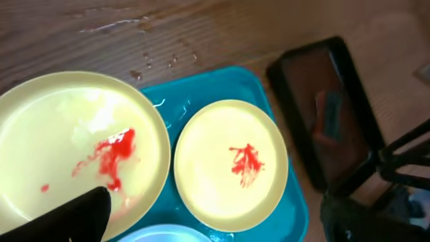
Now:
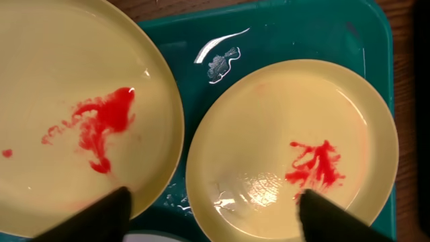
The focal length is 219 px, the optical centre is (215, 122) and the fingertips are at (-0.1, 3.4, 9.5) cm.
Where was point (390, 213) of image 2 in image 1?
[294, 181]
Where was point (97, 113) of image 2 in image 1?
[111, 147]
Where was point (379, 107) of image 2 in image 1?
[267, 119]
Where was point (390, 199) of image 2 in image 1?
[290, 173]
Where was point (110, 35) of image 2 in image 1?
[117, 98]
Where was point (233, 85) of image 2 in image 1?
[190, 119]
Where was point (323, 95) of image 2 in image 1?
[239, 118]
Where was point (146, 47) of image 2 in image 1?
[140, 102]
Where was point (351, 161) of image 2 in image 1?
[264, 153]
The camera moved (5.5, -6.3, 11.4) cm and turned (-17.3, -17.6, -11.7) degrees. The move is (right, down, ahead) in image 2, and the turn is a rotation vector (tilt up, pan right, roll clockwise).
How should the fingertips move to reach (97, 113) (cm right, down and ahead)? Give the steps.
Match in image 1: (111, 147)
Lens distortion: small
With the camera's turn undone = (111, 147) rotated by (17.3, 17.6, 11.7) degrees = (188, 67)
Parallax in x = 188 - 97 = 91 px
Pixels from centre = 188 - 215 = -27 px
Depth = (focal length * move right - pixels from centre * move ahead) / parallax = (219 * 5.5 - (-27) * 11.4) / 91 = (1204.5 - (-307.8)) / 91 = 1512.3 / 91 = 16.6 cm
Right of the camera: about -9.1 cm
Down from the camera: about -0.7 cm
Offset = (right, down, depth) - fingertips = (-9.1, -0.7, 16.6) - (-0.1, 3.4, 9.5) = (-9.0, -4.1, 7.1) cm
Between the fingers? no
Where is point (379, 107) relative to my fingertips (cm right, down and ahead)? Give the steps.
Match in image 1: (267, 119)
Lens distortion: small
With the camera's turn undone = (267, 119) rotated by (17.3, 17.6, 11.7) degrees = (358, 66)
Parallax in y = 66 - 107 = -41 px
Pixels from centre = 66 - 122 = -56 px
Depth = (focal length * move down - pixels from centre * move ahead) / parallax = (219 * (-6.3) - (-56) * 11.4) / (-41) = (-1379.7 - (-638.4)) / (-41) = -741.3 / (-41) = 18.1 cm
Right of the camera: about 13.7 cm
Down from the camera: about -1.3 cm
Offset = (right, down, depth) - fingertips = (13.7, -1.3, 18.1) - (-0.1, 3.4, 9.5) = (13.8, -4.7, 8.6) cm
Between the fingers? no
